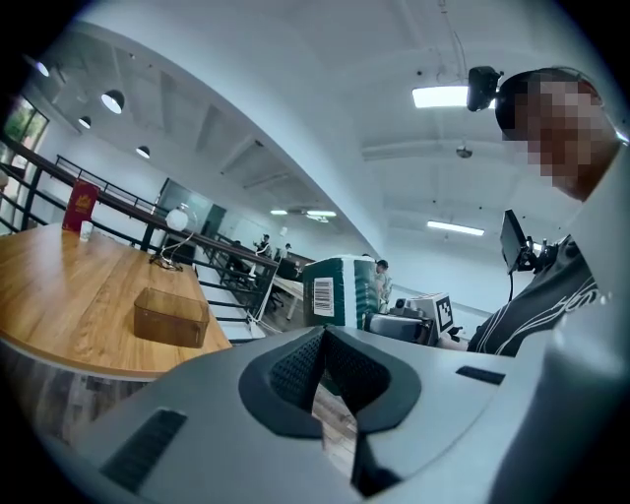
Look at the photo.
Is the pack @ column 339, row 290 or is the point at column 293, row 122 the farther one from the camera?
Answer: the point at column 293, row 122
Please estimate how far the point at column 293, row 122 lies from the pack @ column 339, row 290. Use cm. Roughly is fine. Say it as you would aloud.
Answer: two hundred sixteen centimetres
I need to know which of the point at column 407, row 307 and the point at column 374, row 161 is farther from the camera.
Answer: the point at column 374, row 161
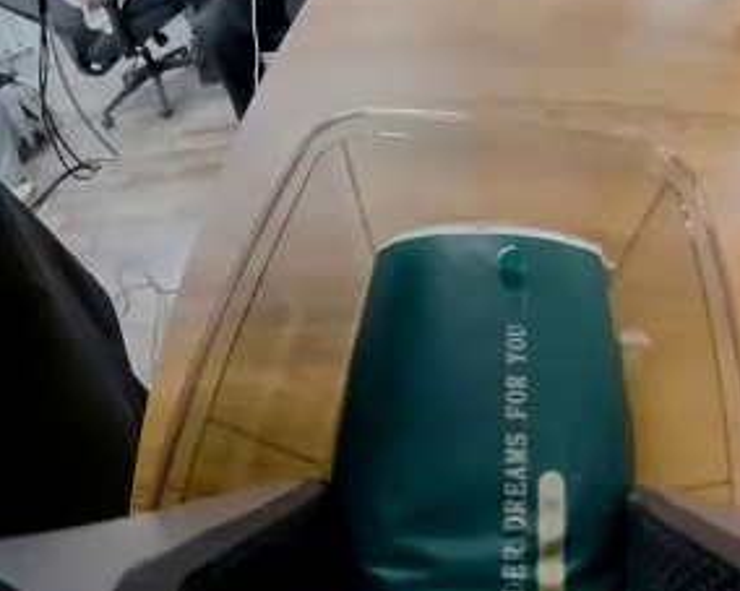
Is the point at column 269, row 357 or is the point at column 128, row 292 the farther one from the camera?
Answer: the point at column 128, row 292
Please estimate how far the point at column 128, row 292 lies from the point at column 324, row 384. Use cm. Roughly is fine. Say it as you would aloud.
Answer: one hundred seventeen centimetres
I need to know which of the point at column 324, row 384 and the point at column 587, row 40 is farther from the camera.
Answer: the point at column 587, row 40
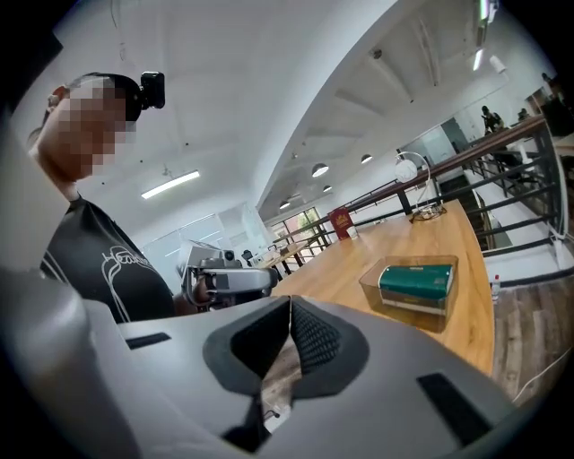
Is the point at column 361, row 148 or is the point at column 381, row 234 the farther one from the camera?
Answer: the point at column 361, row 148
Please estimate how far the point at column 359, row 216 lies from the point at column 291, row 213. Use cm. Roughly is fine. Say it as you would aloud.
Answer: three hundred twenty-eight centimetres
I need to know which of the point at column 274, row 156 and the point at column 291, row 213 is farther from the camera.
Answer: the point at column 291, row 213
